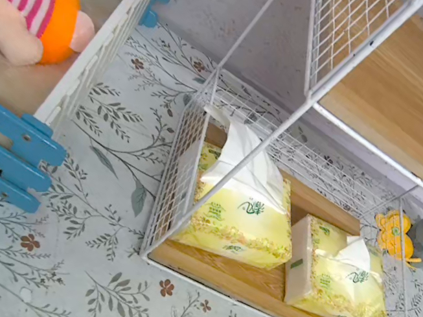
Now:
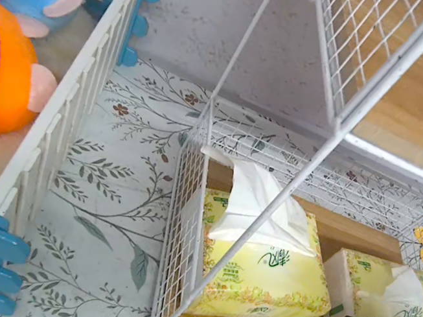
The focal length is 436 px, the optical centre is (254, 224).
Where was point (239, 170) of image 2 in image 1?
[233, 129]
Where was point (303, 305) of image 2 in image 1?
[269, 250]
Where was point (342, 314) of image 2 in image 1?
[301, 266]
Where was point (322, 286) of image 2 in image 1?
[287, 238]
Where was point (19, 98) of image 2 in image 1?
[64, 37]
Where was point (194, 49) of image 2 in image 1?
[206, 22]
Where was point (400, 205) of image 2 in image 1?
[367, 192]
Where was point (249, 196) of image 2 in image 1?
[238, 151]
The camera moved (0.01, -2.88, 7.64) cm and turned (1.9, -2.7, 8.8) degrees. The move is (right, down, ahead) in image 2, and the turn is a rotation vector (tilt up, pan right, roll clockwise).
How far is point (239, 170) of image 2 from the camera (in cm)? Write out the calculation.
Same point in image 1: (233, 129)
Lens distortion: small, but non-square pixels can throw off triangulation
Depth ≈ 31.8 cm
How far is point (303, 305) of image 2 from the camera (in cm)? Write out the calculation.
Same point in image 1: (269, 250)
Lens distortion: small, but non-square pixels can throw off triangulation
Depth ≈ 36.4 cm
